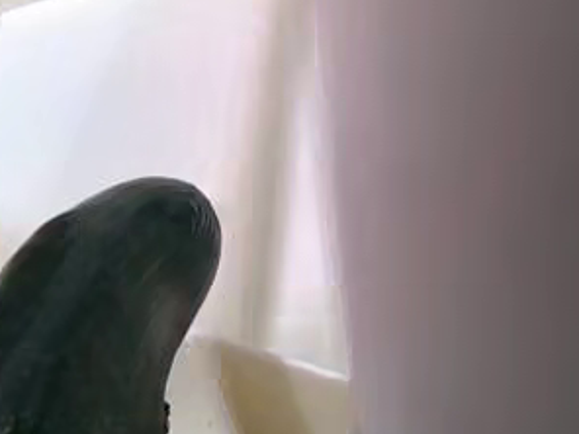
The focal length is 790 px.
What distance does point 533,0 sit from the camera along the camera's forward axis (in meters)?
0.04

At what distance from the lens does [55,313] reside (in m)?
0.07

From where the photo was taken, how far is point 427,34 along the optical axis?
5.2 centimetres

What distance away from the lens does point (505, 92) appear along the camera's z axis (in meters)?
0.05

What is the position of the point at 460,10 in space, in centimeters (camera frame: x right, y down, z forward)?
(1.1, -1.3, 4.8)

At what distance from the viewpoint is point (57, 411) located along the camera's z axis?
64 mm

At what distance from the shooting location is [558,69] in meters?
0.04

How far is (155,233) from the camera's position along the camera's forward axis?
3.21 inches

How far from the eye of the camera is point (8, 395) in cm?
6.2

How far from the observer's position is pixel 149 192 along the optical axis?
8.9 cm
